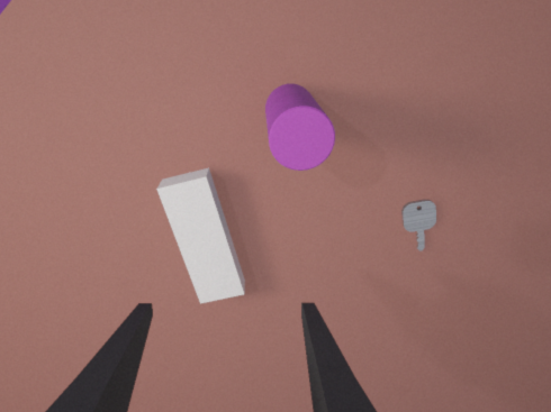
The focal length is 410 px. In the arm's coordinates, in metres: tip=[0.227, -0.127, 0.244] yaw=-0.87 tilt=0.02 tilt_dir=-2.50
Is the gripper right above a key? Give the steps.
Key: at (418, 218)
Spot straight below the gripper: (242, 146)
Gap right in the image ≈ 0.139 m
Gap up in the image ≈ -0.058 m
Image right, in the arm's axes = (cos(yaw), sin(yaw)) = (cos(-0.87), sin(-0.87)) = (0.645, -0.764)
Image up, in the arm's axes = (-sin(yaw), cos(yaw)) = (0.764, 0.645)
Move = gap right · image right + gap up · image up = 0.139 · (0.645, -0.764) + (-0.058) · (0.764, 0.645) = (0.045, -0.144) m
New position = tip + move = (0.227, -0.127) + (0.045, -0.144) = (0.272, -0.271) m
Distance to move = √(0.045² + (-0.144)²) = 0.151 m
Lined up (within 0.02 m)? 0.151 ≥ 0.02, so no
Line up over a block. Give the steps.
Block: at (202, 235)
Spot straight below the gripper: (242, 146)
Gap right in the image ≈ -0.031 m
Gap up in the image ≈ -0.064 m
Image right, in the arm's axes = (cos(yaw), sin(yaw)) = (cos(-0.87), sin(-0.87)) = (0.645, -0.764)
Image up, in the arm's axes = (-sin(yaw), cos(yaw)) = (0.764, 0.645)
Move = gap right · image right + gap up · image up = -0.031 · (0.645, -0.764) + (-0.064) · (0.764, 0.645) = (-0.069, -0.018) m
New position = tip + move = (0.227, -0.127) + (-0.069, -0.018) = (0.158, -0.145) m
Distance to move = √((-0.069)² + (-0.018)²) = 0.071 m
Lined up already (within 0.02 m)? 0.071 ≥ 0.02, so no
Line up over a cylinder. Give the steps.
Cylinder: at (298, 128)
Spot straight below the gripper: (242, 146)
Gap right in the image ≈ 0.033 m
Gap up in the image ≈ 0.034 m
Image right, in the arm's axes = (cos(yaw), sin(yaw)) = (cos(-0.87), sin(-0.87)) = (0.645, -0.764)
Image up, in the arm's axes = (-sin(yaw), cos(yaw)) = (0.764, 0.645)
Move = gap right · image right + gap up · image up = 0.033 · (0.645, -0.764) + 0.034 · (0.764, 0.645) = (0.047, -0.003) m
New position = tip + move = (0.227, -0.127) + (0.047, -0.003) = (0.274, -0.130) m
Distance to move = √(0.047² + (-0.003)²) = 0.047 m
Lined up already (within 0.02 m)? 0.047 ≥ 0.02, so no
